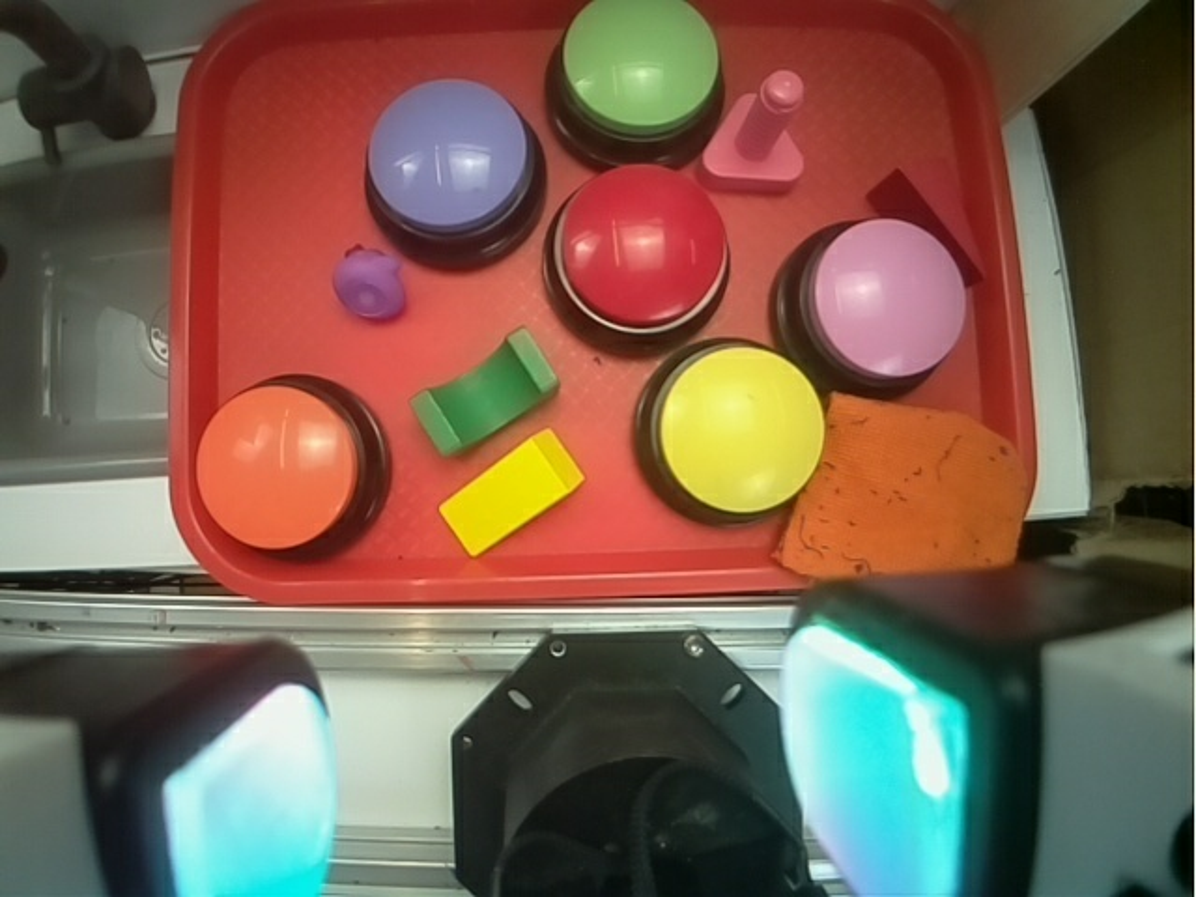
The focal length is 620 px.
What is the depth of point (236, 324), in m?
0.290
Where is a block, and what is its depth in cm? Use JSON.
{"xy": [509, 490], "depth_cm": 27.5}
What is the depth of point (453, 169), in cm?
25.6
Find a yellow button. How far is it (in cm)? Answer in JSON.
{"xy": [742, 430], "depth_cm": 25.6}
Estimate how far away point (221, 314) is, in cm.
29.0
